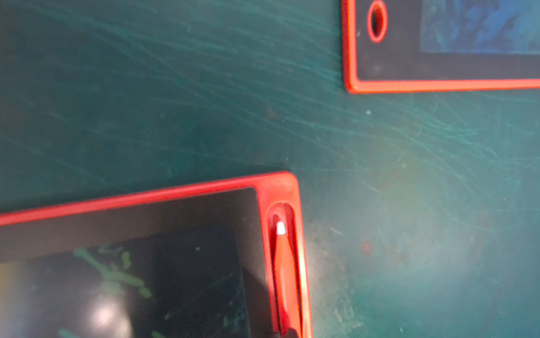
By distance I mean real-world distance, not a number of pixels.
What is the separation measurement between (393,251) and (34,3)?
0.455ft

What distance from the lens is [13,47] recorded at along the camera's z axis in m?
0.068

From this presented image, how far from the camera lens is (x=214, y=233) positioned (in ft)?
0.271

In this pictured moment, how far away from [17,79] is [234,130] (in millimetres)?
55

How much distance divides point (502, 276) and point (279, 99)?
153mm

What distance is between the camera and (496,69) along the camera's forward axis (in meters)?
0.103

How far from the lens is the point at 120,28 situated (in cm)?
7.3

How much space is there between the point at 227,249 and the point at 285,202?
0.025m

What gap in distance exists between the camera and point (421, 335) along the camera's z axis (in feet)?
0.388

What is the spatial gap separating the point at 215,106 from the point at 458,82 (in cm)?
9.6

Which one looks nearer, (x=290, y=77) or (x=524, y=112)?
(x=290, y=77)

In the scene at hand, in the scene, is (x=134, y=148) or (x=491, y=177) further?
(x=491, y=177)

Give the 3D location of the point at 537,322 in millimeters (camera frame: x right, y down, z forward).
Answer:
(172, 91, 142)

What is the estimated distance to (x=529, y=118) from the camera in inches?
4.43

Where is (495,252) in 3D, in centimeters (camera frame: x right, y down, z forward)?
(11.9, 4.1, 12.1)

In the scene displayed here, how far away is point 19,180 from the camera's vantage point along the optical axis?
0.234ft

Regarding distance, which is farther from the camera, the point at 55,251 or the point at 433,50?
the point at 433,50

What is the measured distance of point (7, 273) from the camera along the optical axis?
0.231 ft

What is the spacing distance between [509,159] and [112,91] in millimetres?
164

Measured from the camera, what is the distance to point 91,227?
0.242 ft

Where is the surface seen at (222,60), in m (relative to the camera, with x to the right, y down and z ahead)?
(-0.014, -0.030, 0.079)
